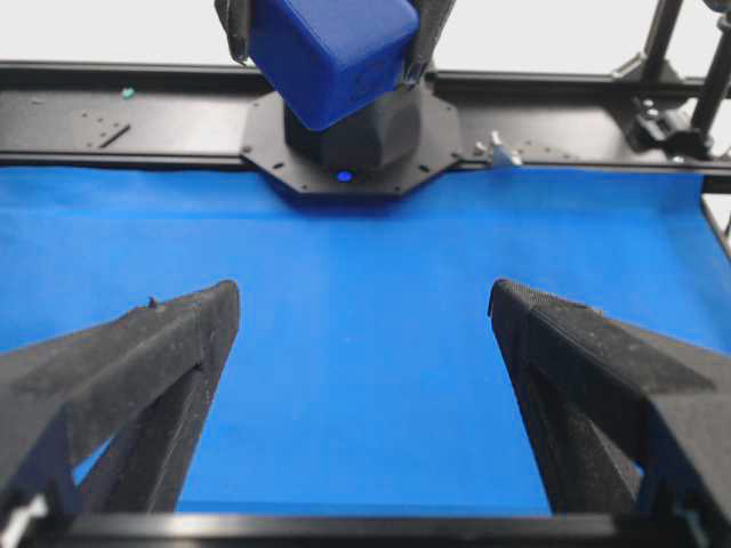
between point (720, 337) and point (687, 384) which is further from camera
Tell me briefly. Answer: Point (720, 337), it's more distant.
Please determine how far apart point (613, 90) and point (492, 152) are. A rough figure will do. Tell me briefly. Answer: 22 centimeters or so.
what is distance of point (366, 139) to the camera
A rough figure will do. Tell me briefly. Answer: 60 centimeters from the camera.
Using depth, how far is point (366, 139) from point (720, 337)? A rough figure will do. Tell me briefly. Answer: About 31 centimeters apart.
